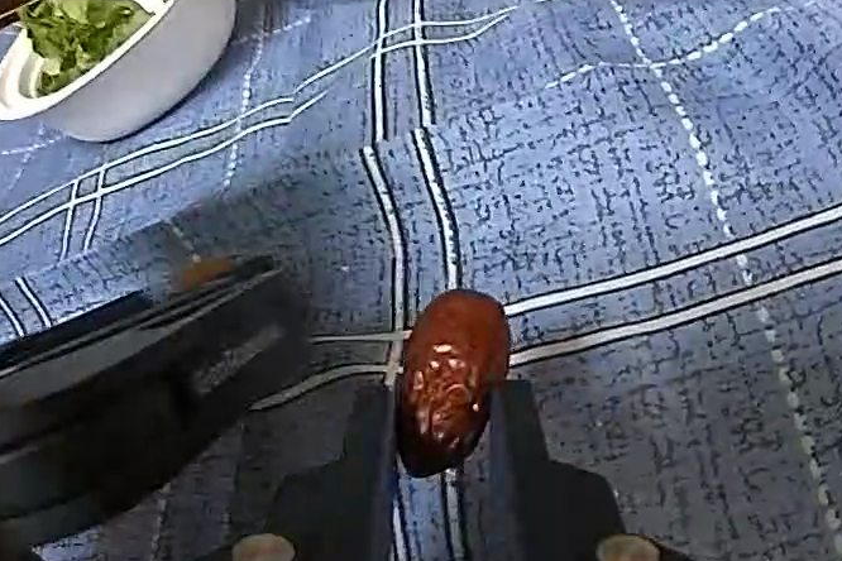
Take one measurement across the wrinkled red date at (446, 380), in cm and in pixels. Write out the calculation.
True span ≈ 3.2 cm
Edges: (407, 472), (484, 294)
Span in pixels = √((484 - 407)² + (472 - 294)²) = 194 px
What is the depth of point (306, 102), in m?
0.287
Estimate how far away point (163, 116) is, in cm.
33.0
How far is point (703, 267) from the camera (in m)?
0.164
